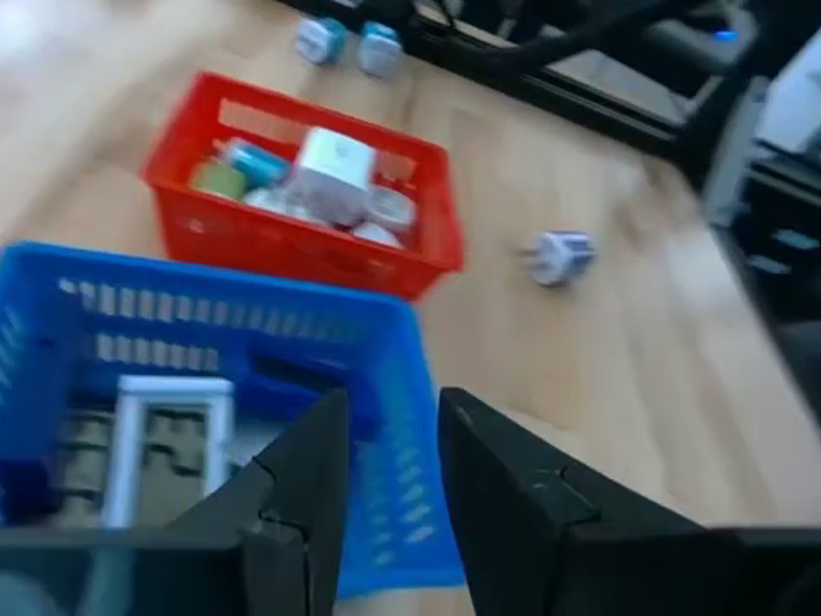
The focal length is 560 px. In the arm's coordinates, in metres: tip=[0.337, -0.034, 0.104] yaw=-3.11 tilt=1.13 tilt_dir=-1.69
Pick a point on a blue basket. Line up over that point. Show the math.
Blue basket: pixel (144, 317)
Spot straight below the gripper: (268, 595)
Error right in the image ≈ -0.064 m
Error up in the image ≈ 0.084 m
Image right, in the arm's axes = (cos(yaw), sin(yaw)) = (cos(-3.11), sin(-3.11)) = (-1.000, -0.032)
Image up, in the arm's axes = (-sin(yaw), cos(yaw)) = (0.032, -1.000)
Move = error right × image right + error up × image up = -0.064 × (-1.000, -0.032) + 0.084 × (0.032, -1.000) = (0.067, -0.082) m
New position = tip + move = (0.337, -0.034) + (0.067, -0.082) = (0.404, -0.116) m
Length of the move = √(0.067² + (-0.082)²) = 0.106 m
Already lined up (within 0.02 m)? 0.106 ≥ 0.02, so no
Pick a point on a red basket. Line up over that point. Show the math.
Red basket: pixel (221, 233)
Spot straight below the gripper: (268, 595)
Error right in the image ≈ -0.045 m
Error up in the image ≈ 0.140 m
Image right, in the arm's axes = (cos(yaw), sin(yaw)) = (cos(-3.11), sin(-3.11)) = (-1.000, -0.032)
Image up, in the arm's axes = (-sin(yaw), cos(yaw)) = (0.032, -1.000)
Move = error right × image right + error up × image up = -0.045 × (-1.000, -0.032) + 0.140 × (0.032, -1.000) = (0.049, -0.139) m
New position = tip + move = (0.337, -0.034) + (0.049, -0.139) = (0.386, -0.173) m
Length of the move = √(0.049² + (-0.139)²) = 0.147 m
Already lined up (within 0.02 m)? 0.147 ≥ 0.02, so no
